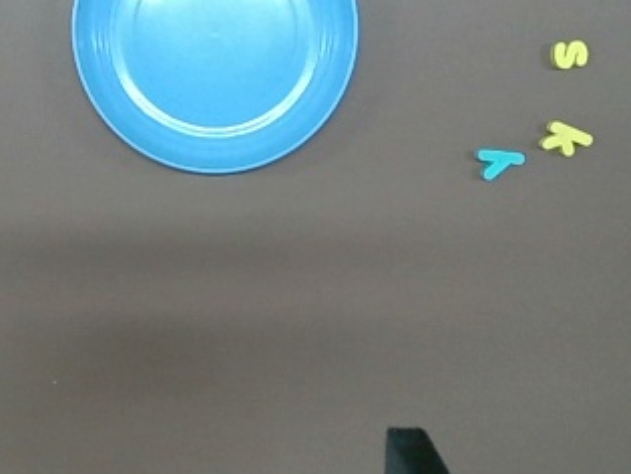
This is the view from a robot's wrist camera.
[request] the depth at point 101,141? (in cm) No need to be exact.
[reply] 55 cm.
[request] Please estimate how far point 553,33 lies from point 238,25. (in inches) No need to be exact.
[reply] 9 in.
